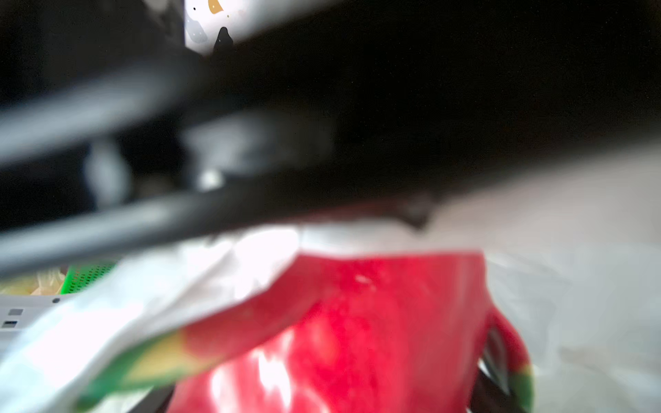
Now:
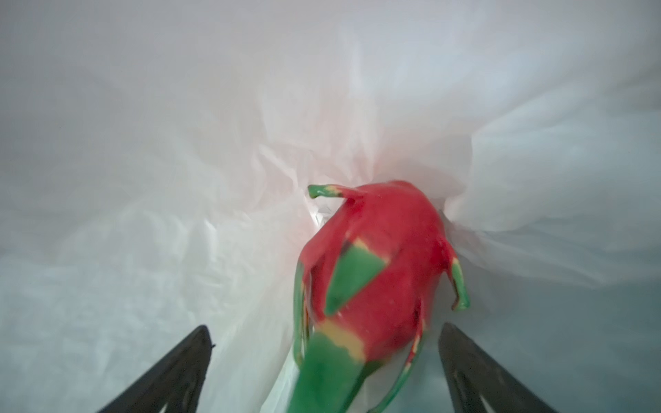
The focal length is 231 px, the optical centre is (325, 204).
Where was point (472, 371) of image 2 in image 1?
on the gripper
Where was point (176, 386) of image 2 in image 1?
on the gripper
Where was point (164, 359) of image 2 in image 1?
on the gripper
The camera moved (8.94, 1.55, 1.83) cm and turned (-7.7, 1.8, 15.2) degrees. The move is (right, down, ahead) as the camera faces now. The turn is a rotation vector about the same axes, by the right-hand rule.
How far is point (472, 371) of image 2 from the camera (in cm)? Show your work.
Match in image 1: it moves with the camera, so can't triangulate
Depth by eye ≈ 7.4 cm
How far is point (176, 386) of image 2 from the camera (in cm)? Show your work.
Match in image 1: it moves with the camera, so can't triangulate
Depth by eye ≈ 7.3 cm
